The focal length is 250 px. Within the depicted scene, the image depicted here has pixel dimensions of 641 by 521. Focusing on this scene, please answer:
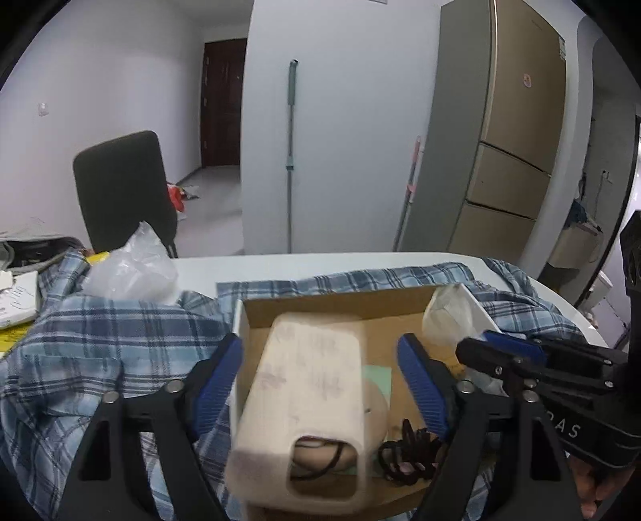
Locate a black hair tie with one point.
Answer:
(408, 453)

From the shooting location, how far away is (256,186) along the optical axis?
46.97 inches

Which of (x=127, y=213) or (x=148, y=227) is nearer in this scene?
(x=148, y=227)

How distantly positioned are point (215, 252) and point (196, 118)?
2.65 metres

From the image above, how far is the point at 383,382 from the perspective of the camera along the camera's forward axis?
0.18 m

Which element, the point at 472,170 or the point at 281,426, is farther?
the point at 472,170

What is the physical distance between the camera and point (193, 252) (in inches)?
65.54

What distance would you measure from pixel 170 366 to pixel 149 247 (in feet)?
0.56

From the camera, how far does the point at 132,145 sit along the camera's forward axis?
1.825 ft

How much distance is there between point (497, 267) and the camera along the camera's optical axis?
14.71 inches

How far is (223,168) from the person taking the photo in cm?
342.9

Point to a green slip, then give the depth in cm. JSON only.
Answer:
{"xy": [376, 379], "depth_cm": 18.3}

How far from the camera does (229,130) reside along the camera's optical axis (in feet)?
10.14

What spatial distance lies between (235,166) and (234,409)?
3945 mm

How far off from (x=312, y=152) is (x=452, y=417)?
4.050ft

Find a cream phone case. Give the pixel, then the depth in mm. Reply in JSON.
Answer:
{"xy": [308, 405], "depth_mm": 133}

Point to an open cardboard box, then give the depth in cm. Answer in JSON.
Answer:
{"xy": [336, 309], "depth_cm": 23.3}

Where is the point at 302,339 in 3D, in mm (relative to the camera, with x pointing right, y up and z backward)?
(-14, -53, -186)

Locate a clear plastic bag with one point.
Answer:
(132, 269)

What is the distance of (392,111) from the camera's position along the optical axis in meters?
1.01

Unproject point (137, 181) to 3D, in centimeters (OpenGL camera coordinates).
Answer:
(-63.1, 30.8, -63.4)

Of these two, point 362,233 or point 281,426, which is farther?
point 362,233
